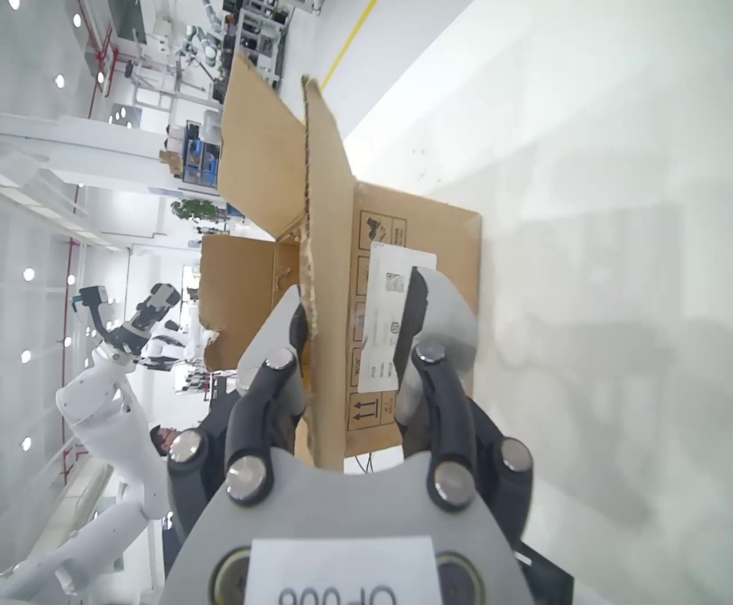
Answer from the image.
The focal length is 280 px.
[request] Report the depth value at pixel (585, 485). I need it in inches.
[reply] Depth: 7.5 in.
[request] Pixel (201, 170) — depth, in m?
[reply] It's 4.612 m away.
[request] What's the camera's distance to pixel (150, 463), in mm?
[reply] It's roughly 558 mm from the lens.
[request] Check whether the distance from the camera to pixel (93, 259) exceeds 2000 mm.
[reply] Yes.
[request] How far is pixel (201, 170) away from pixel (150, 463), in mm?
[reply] Somewhere around 5212 mm.
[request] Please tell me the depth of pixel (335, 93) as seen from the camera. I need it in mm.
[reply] 2317 mm, roughly.
